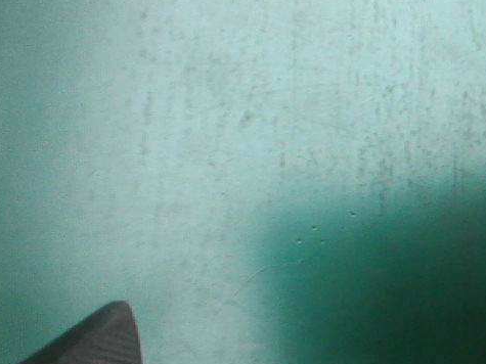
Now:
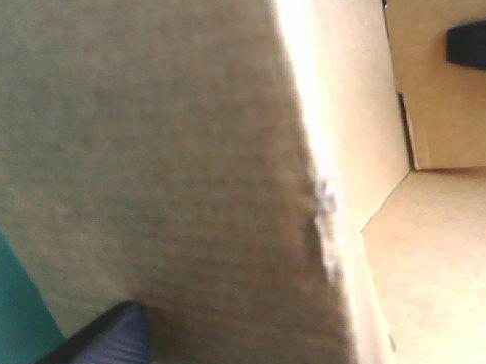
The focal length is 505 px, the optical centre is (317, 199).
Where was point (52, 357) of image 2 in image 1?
on the gripper
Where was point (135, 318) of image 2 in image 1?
on the gripper
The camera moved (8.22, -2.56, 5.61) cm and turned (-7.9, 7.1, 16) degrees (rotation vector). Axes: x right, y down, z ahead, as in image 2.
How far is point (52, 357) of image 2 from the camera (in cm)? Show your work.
Same point in image 1: it moves with the camera, so can't triangulate
Depth ~ 9.1 cm
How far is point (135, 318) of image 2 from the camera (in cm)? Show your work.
Same point in image 1: it moves with the camera, so can't triangulate
Depth ~ 11.0 cm
